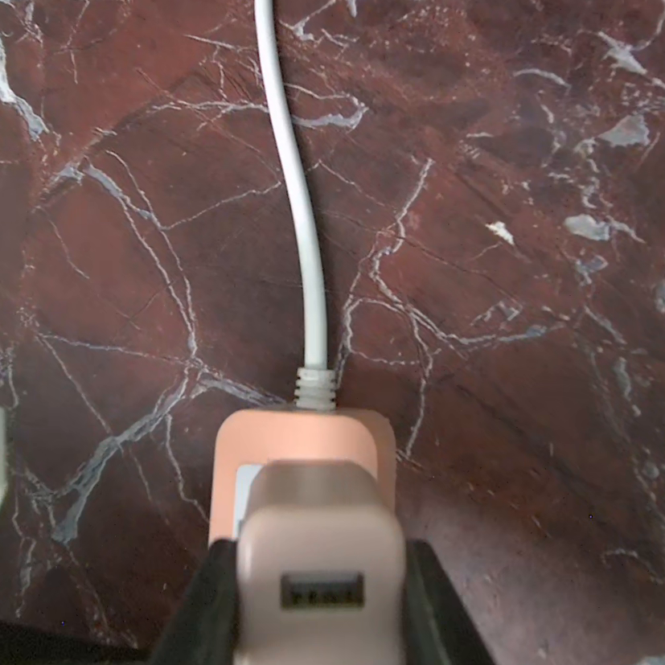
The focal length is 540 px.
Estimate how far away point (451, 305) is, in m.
0.180
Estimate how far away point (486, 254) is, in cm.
18.0
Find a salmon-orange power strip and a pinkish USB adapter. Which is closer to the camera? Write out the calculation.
Salmon-orange power strip: pixel (300, 437), depth: about 15.2 cm
Pinkish USB adapter: pixel (320, 587), depth: about 8.0 cm
Compare the depths: 8.0 < 15.2
Closer: pinkish USB adapter
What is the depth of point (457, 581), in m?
0.164
